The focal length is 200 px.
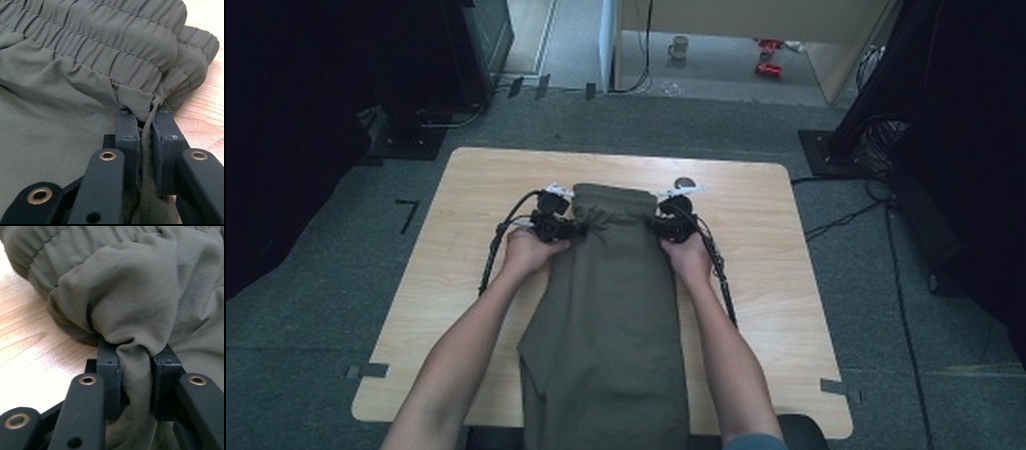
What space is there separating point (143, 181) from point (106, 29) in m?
0.076

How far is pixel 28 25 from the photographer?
0.126 metres

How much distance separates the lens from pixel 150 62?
0.304 feet

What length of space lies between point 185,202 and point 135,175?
0.065ft

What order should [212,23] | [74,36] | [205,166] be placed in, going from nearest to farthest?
[205,166] < [74,36] < [212,23]

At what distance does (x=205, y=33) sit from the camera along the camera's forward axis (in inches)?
3.74

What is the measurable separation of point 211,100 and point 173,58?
4.4 cm

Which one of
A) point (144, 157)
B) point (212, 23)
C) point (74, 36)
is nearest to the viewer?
point (144, 157)

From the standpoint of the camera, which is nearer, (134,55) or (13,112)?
(134,55)

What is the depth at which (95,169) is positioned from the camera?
0.063 meters

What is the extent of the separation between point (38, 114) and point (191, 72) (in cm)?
8.9

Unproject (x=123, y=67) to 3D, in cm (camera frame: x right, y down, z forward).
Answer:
(0.6, -2.1, 9.6)

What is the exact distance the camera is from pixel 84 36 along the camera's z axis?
0.352 ft

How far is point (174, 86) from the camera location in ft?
0.309

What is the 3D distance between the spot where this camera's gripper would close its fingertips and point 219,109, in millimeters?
47

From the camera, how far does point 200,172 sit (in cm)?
6.0

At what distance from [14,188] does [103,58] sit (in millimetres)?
76

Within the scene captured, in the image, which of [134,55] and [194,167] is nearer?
[194,167]

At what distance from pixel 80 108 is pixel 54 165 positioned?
32 millimetres

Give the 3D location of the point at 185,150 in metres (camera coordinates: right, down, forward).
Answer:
(0.027, 0.014, 0.072)

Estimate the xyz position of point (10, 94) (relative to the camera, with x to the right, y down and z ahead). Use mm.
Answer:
(-67, -11, 138)

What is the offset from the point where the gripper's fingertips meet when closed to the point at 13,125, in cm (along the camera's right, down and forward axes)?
(-7.3, 0.1, 0.9)

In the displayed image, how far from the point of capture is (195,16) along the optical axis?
0.492ft

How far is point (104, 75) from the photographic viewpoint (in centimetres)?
9.8

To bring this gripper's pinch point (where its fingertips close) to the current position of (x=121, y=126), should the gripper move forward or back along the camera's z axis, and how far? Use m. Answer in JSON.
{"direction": "back", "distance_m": 0.026}

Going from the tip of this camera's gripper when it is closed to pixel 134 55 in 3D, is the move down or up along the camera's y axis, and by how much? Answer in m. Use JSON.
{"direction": "up", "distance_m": 0.033}
